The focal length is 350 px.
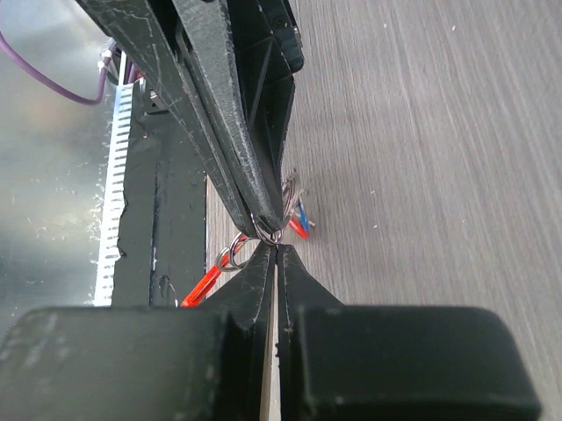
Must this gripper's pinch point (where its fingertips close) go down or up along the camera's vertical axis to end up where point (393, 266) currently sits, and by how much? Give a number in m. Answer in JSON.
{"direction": "down", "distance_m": 0.033}

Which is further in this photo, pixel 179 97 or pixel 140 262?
pixel 140 262

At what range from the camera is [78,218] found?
1.312ft

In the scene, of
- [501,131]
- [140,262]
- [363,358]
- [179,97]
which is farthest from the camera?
[140,262]

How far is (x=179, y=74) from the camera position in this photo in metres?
0.113

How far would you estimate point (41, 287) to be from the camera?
38.4 centimetres

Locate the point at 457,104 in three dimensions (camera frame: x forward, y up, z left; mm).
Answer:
(343, 106, -176)

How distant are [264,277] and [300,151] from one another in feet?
0.913

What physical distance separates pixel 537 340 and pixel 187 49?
1.065 ft

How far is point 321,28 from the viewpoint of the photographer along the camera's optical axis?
15.99 inches

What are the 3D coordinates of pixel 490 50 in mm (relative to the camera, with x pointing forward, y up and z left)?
(352, 166, -215)

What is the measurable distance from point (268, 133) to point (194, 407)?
12.6 cm

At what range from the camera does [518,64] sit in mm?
341

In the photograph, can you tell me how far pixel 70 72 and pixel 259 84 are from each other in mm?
468

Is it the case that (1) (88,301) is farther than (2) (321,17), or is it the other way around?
(2) (321,17)

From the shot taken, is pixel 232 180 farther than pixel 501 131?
No

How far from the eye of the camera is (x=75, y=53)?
0.483m

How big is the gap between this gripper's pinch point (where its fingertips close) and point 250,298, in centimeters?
6.5

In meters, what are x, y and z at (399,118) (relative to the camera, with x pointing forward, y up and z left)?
(0.352, 0.094, -0.120)

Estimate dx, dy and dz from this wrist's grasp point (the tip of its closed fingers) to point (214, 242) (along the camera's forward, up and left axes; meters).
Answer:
(0.207, -0.016, 0.067)

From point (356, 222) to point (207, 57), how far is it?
0.815ft

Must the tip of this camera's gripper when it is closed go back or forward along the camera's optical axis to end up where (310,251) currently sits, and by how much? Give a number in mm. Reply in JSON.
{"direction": "forward", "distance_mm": 183}

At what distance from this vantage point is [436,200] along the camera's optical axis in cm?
32.0

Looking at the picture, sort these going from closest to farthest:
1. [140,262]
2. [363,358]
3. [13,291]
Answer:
[363,358]
[140,262]
[13,291]

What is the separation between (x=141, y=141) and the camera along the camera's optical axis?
0.411m

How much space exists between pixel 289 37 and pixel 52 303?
1.263 ft

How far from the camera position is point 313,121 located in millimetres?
373
